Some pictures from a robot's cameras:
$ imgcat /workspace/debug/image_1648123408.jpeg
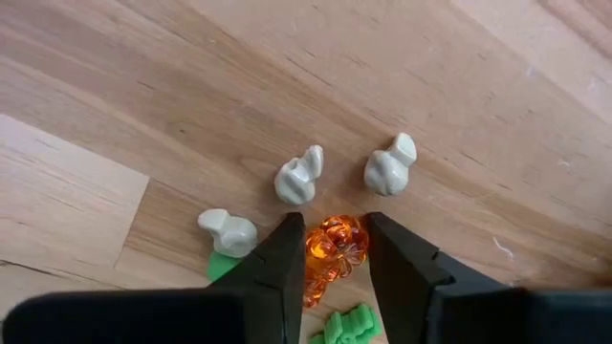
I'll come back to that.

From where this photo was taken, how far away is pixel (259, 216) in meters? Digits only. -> 0.105
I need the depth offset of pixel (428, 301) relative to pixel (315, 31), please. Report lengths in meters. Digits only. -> -0.021
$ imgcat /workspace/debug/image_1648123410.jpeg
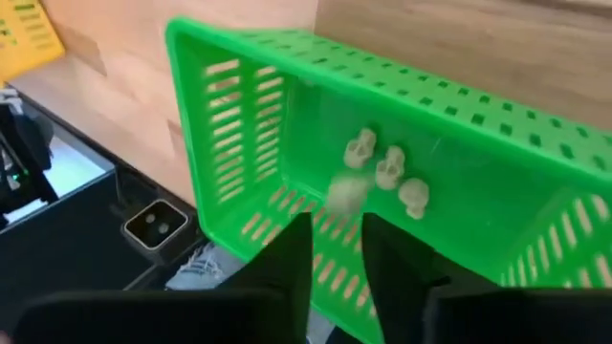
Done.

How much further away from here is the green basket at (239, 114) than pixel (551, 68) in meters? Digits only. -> 0.044
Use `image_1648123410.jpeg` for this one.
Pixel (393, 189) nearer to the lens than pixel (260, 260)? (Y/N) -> N.
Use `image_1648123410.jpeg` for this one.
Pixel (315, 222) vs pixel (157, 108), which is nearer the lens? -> pixel (315, 222)
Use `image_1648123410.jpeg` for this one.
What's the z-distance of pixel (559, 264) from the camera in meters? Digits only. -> 0.110
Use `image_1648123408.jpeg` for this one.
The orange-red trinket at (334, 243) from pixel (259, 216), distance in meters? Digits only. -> 0.027
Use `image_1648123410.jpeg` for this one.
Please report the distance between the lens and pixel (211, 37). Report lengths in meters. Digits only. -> 0.091
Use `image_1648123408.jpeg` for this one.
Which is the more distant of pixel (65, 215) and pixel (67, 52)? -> pixel (65, 215)
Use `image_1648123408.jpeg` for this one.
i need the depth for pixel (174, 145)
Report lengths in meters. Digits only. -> 0.093
